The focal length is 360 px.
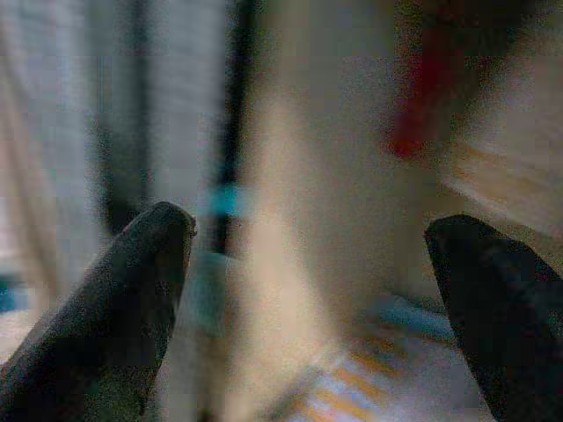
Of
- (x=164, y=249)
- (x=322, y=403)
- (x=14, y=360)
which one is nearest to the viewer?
(x=14, y=360)

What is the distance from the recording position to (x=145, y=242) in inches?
2.86

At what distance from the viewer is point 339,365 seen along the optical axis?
547 millimetres

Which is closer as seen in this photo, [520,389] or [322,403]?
[520,389]

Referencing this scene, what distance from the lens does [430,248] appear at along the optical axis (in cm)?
9.9

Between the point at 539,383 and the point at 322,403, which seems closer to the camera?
the point at 539,383

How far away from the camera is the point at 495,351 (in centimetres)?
6.9

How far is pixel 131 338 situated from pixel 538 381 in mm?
70

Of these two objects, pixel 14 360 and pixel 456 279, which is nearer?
pixel 14 360

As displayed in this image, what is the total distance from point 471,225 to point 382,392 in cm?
48.8

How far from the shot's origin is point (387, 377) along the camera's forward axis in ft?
1.661

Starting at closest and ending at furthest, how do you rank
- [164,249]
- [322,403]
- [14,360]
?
[14,360], [164,249], [322,403]

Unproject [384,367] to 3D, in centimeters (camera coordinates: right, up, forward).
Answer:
(15.0, -23.4, 52.0)

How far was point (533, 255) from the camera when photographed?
68 mm

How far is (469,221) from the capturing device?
3.42 inches

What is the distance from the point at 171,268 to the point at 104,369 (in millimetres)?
27

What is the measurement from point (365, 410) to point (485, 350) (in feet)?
1.571

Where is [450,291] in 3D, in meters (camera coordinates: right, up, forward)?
(0.042, -0.021, 0.088)

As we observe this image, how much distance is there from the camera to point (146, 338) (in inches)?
2.75

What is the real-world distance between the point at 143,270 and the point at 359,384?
0.526 metres

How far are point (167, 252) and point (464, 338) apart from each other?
0.229ft

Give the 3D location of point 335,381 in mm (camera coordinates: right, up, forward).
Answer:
(79, -259, 528)

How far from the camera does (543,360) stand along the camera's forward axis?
57 mm
